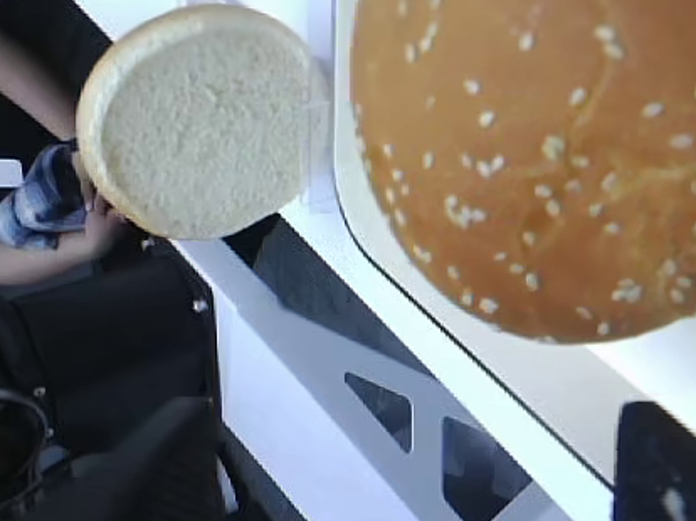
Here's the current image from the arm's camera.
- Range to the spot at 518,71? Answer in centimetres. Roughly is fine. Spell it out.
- Twelve centimetres
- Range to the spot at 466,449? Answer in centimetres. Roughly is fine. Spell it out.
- Forty-nine centimetres
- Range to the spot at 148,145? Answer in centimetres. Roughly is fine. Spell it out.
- Twenty-nine centimetres
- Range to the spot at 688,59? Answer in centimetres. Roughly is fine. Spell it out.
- Eleven centimetres
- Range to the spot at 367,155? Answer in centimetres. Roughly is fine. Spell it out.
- Sixteen centimetres
